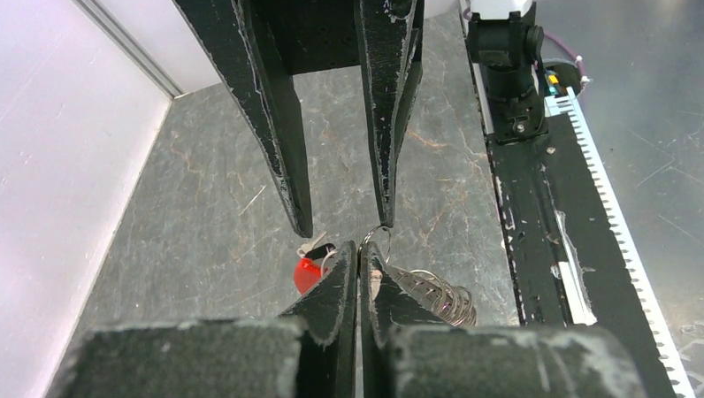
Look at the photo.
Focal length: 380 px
Input: what is distance of point column 241, row 208 to the camera
Report lengths in cm.
Output: ~66.1 cm
Input: Find the depth of point column 242, row 357. Report lengths in cm.
Output: ~3.2 cm
Input: How far back from point column 510, row 170 is point column 31, row 336 along the optical axis? Report lengths in cm.
Output: ~11.2 cm
